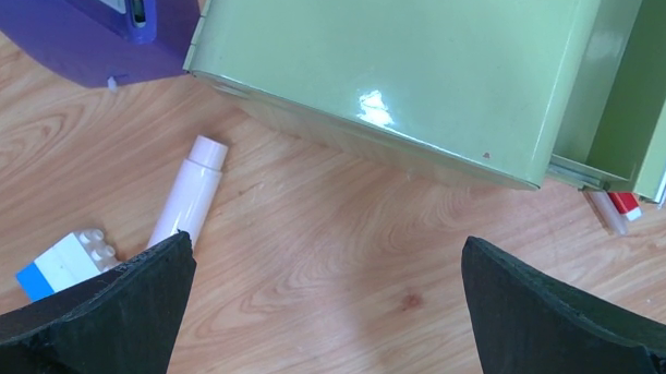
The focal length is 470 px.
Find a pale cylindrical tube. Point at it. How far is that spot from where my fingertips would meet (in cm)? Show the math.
Where the fingertips would meet: pixel (326, 244), depth ≈ 14.9 cm
Pale cylindrical tube: pixel (192, 192), depth ≈ 35.0 cm
Ahead = object depth - fingertip depth = 35.0 - 14.9 = 20.1 cm
Right of the fingertips ≈ -10.2 cm
Down from the fingertips ≈ -1.5 cm
Total distance = sqrt(ahead^2 + right^2 + down^2) = sqrt(20.1^2 + (-10.2)^2 + (-1.5)^2) = 22.6 cm
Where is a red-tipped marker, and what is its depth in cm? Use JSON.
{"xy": [626, 208], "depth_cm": 34.5}
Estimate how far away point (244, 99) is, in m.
0.208
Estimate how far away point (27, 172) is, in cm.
38.6
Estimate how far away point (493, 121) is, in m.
0.183
